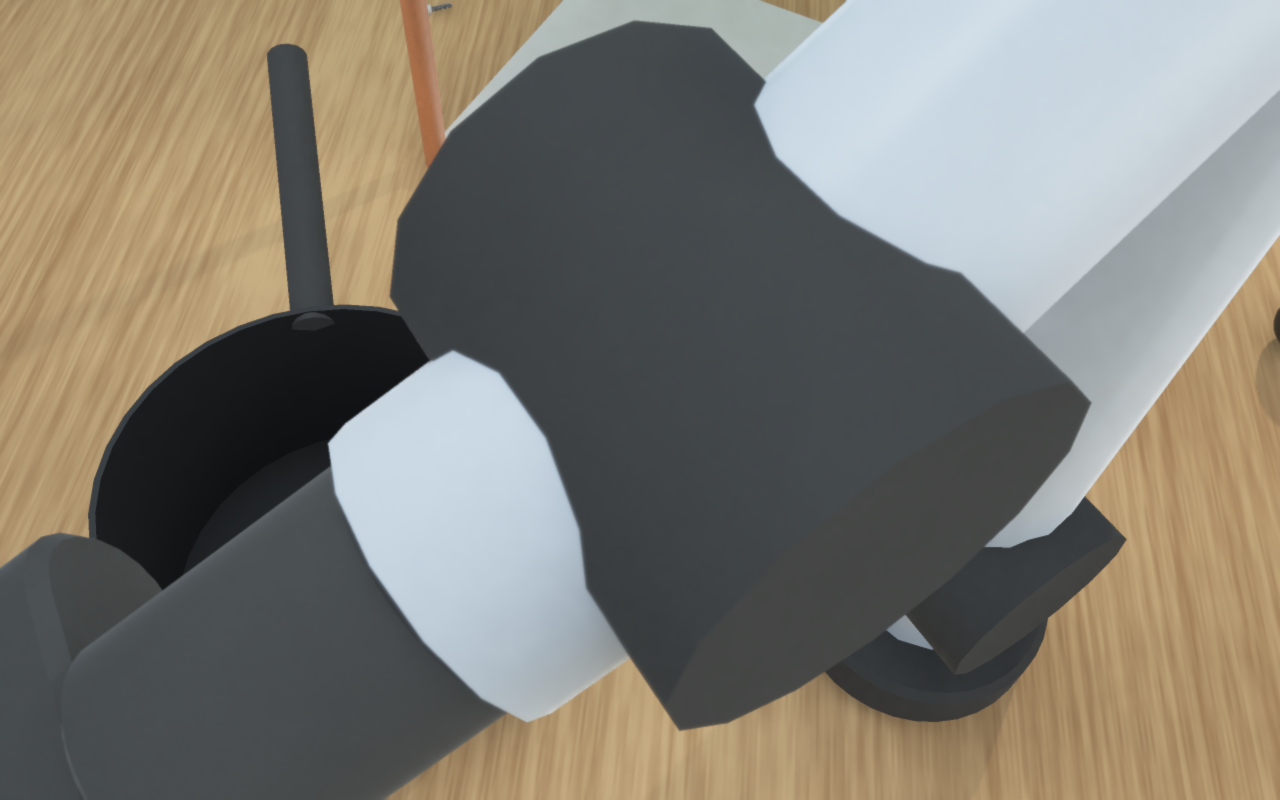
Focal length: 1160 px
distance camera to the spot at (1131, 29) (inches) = 8.0
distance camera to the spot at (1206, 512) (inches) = 26.1
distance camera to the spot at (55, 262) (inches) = 28.9
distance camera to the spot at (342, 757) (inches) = 8.6
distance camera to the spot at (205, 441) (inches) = 23.7
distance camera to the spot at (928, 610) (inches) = 19.9
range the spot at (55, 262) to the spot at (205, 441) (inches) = 8.9
